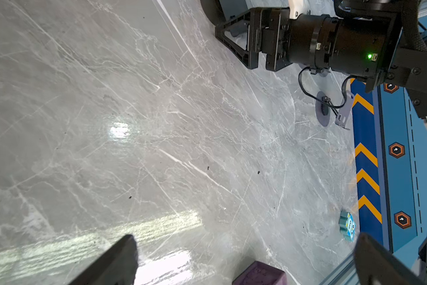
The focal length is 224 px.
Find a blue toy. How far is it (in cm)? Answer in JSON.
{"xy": [347, 226], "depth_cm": 57.4}
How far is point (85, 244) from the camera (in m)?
0.194
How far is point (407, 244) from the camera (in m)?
0.655
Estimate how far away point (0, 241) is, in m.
0.158
